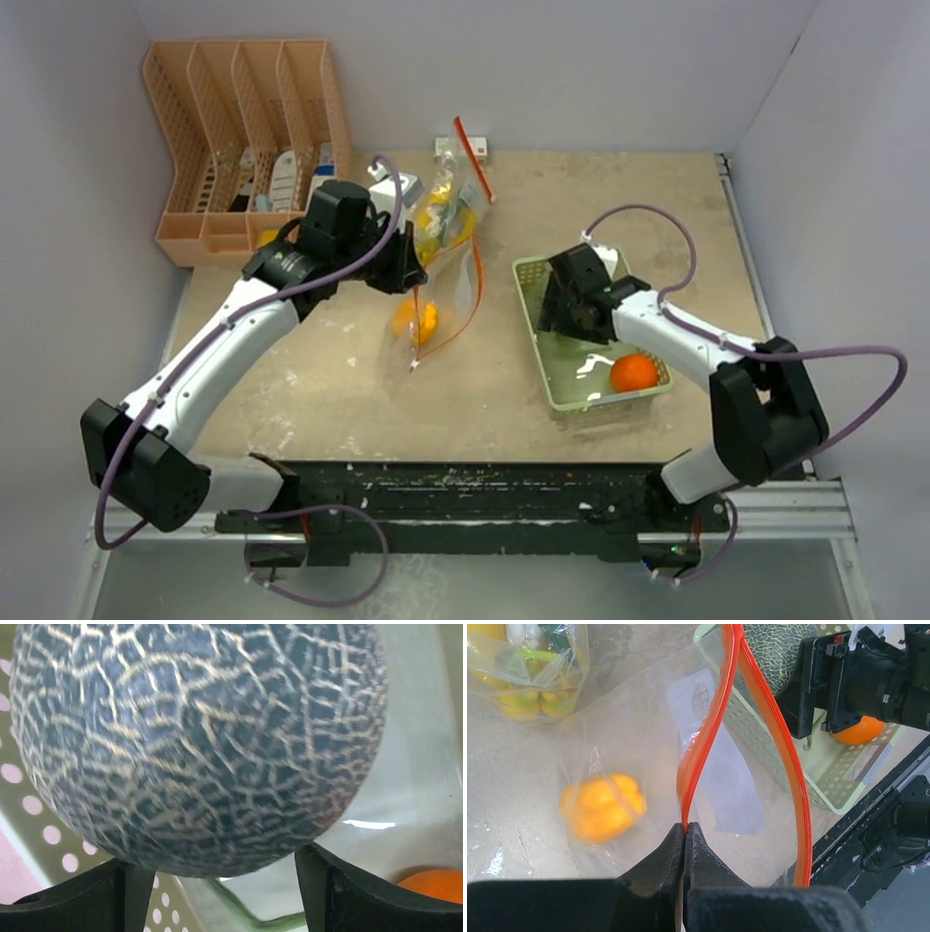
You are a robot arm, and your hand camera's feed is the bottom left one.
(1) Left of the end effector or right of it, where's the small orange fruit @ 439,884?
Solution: right
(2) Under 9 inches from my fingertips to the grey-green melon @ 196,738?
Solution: yes
